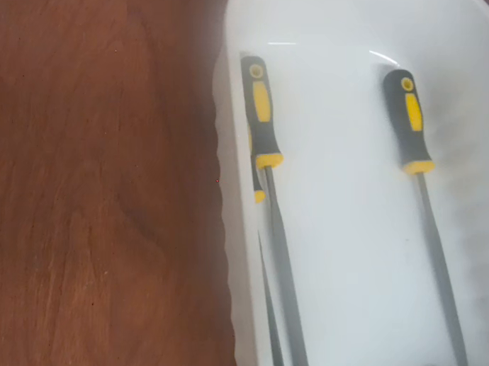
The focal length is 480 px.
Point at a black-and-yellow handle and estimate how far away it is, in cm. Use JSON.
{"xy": [397, 86], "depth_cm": 29.8}
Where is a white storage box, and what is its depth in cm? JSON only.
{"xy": [340, 18], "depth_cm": 30.4}
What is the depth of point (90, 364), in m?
0.217
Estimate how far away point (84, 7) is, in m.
0.279
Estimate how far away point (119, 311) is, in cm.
22.7
